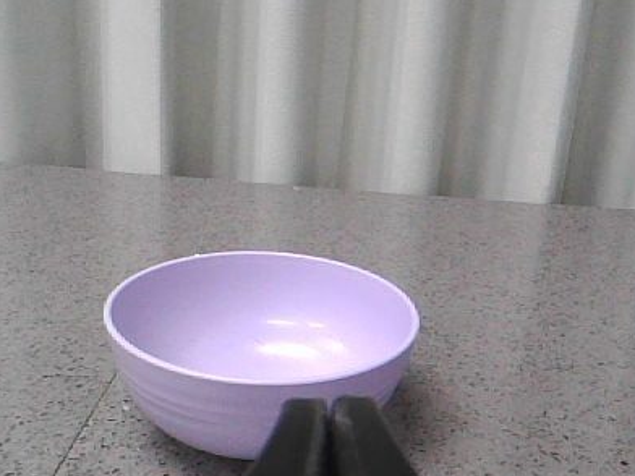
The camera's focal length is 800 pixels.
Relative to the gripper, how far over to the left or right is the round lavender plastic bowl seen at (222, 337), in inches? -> 2.0 in to the left
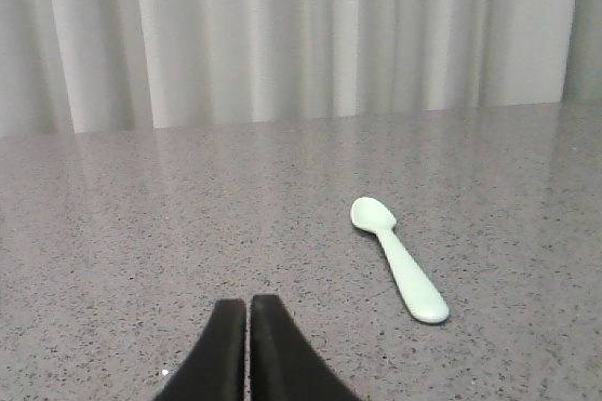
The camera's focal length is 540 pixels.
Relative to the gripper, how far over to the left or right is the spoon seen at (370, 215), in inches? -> 4.2 in to the right
